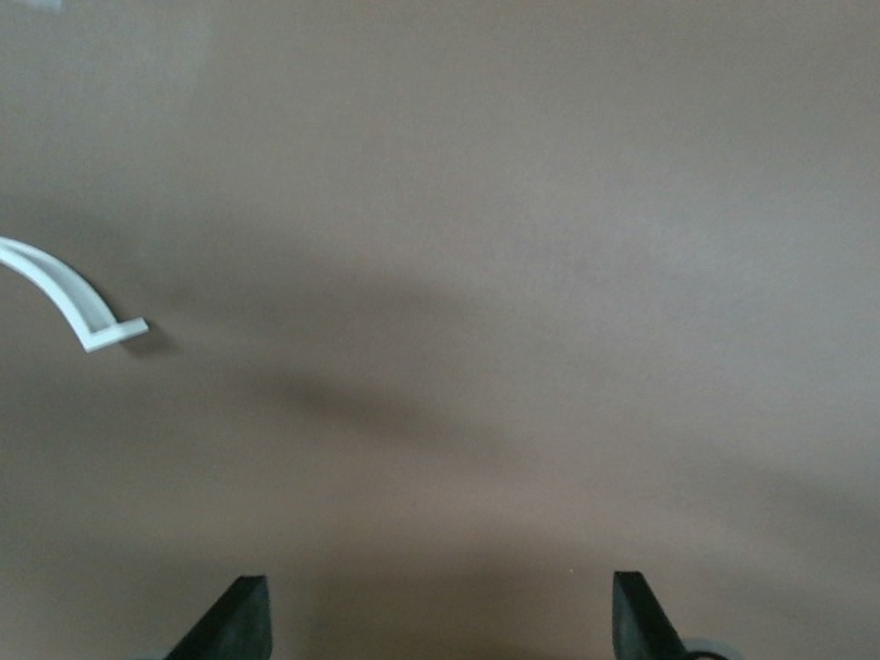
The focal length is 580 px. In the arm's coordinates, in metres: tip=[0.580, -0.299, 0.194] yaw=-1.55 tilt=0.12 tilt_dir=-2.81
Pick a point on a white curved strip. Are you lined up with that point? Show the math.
White curved strip: at (98, 330)
Spot straight below the gripper: (451, 403)
Offset right in the image ≈ -0.200 m
Offset up in the image ≈ 0.052 m
Image right, in the arm's axes = (cos(yaw), sin(yaw)) = (cos(-1.55), sin(-1.55)) = (0.021, -1.000)
Image up, in the arm's axes = (-sin(yaw), cos(yaw)) = (1.000, 0.021)
Move = offset right × image right + offset up × image up = -0.200 × (0.021, -1.000) + 0.052 × (1.000, 0.021) = (0.048, 0.201) m
Goal = tip + move = (0.580, -0.299) + (0.048, 0.201) = (0.628, -0.098) m
Distance to move = √(0.048² + 0.201²) = 0.207 m
Lined up (within 0.02 m)? 0.207 ≥ 0.02, so no
